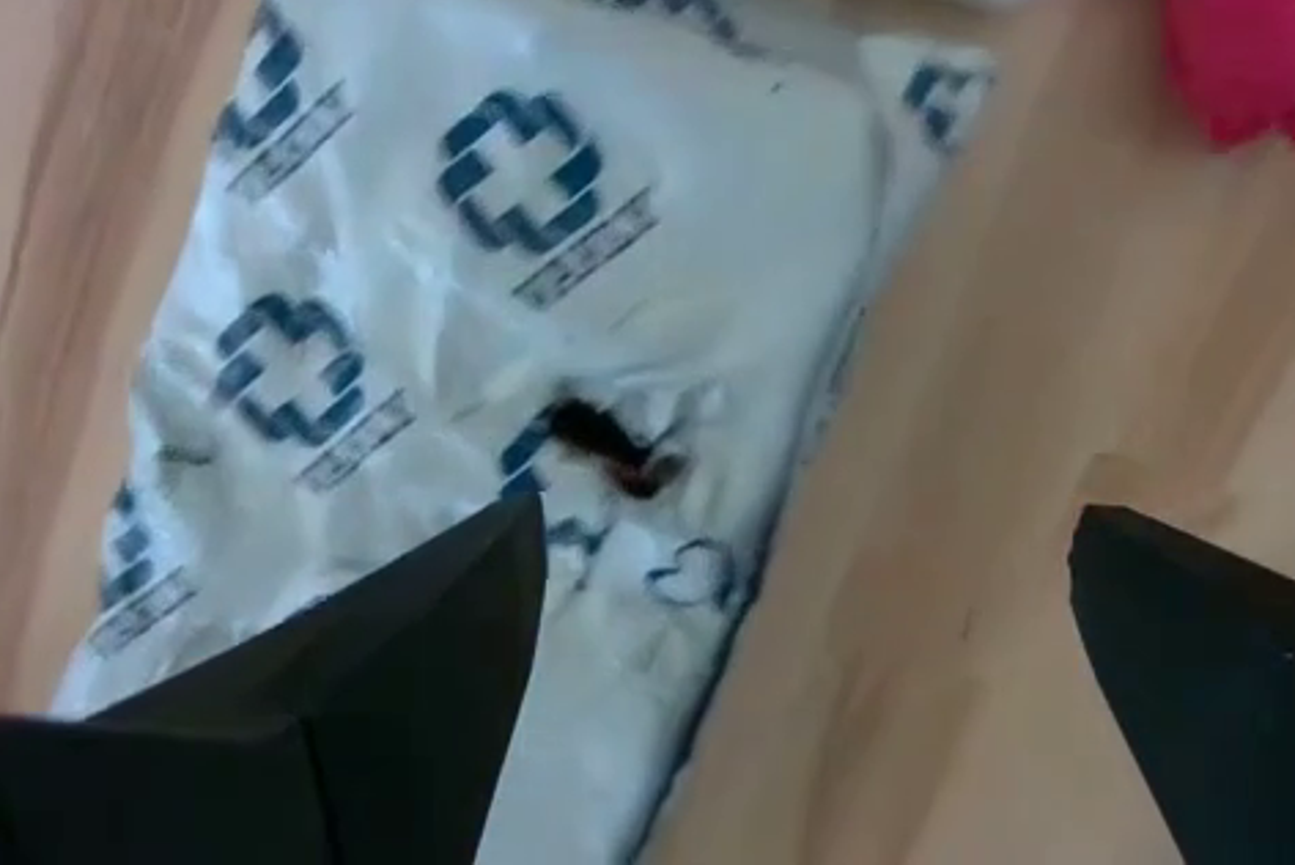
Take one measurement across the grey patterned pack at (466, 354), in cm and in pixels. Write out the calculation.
Actual span ≈ 10.3 cm
Opposite edges: (178, 253), (789, 468)
Span in the image = √((789 - 178)² + (468 - 253)²) = 648 px
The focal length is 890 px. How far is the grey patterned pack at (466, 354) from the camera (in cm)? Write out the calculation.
Depth = focal length × actual span / span in the image = 890 × 10.3 / 648 = 14.1 cm
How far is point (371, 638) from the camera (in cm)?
6.9
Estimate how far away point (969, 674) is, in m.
0.223
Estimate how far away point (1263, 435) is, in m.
0.218
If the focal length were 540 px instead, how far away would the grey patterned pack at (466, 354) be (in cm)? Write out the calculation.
Depth = focal length × actual span / span in the image = 540 × 10.3 / 648 = 8.6 cm
